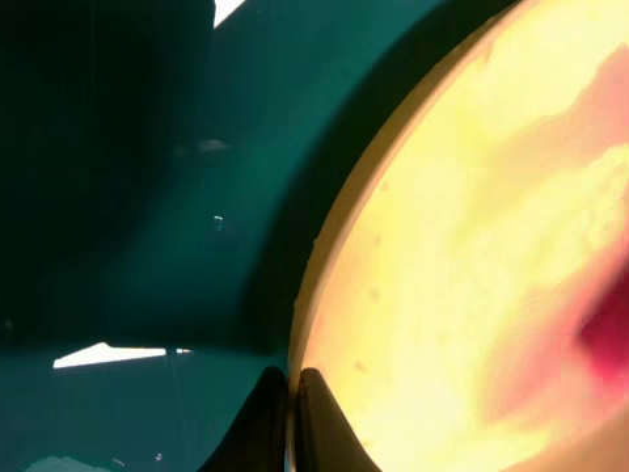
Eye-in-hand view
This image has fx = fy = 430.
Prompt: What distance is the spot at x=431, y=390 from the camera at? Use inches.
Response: 4.9 inches

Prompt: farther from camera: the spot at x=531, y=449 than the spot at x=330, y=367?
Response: yes

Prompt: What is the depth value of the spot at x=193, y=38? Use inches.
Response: 2.9 inches

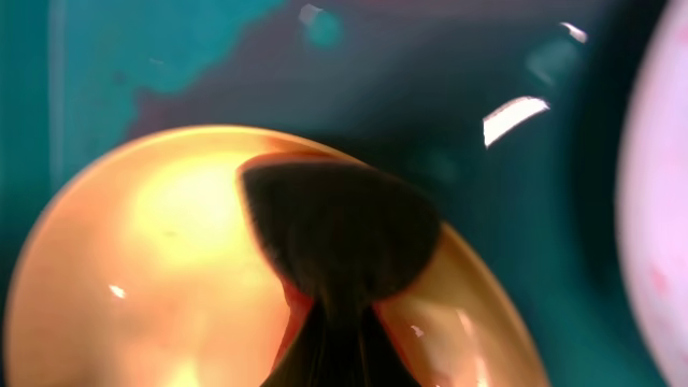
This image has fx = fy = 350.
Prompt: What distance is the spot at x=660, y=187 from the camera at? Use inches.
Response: 3.7 inches

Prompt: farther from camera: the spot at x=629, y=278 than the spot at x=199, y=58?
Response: no

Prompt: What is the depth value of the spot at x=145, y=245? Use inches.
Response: 5.1 inches

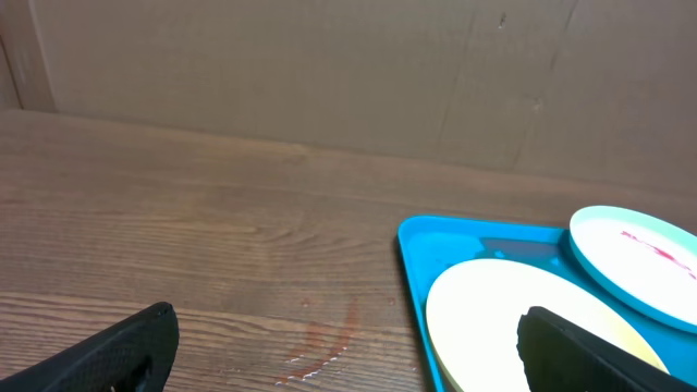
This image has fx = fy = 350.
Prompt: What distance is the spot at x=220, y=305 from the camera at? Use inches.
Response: 11.8 inches

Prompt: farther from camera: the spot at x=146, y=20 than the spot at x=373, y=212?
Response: yes

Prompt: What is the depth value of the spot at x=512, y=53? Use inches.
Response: 21.7 inches

